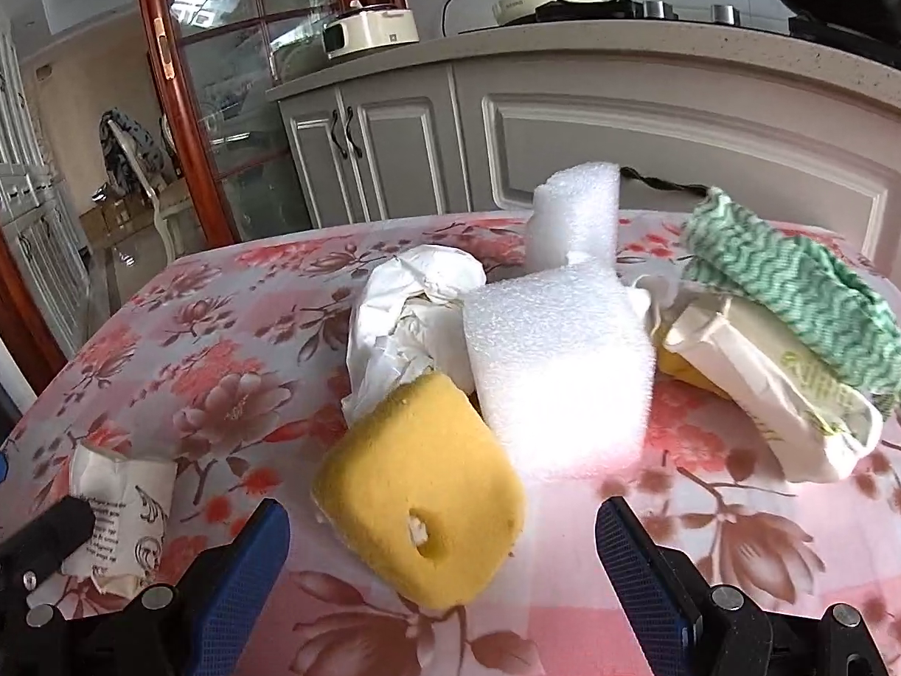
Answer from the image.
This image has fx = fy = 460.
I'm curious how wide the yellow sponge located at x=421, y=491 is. Around 5.4 cm across.
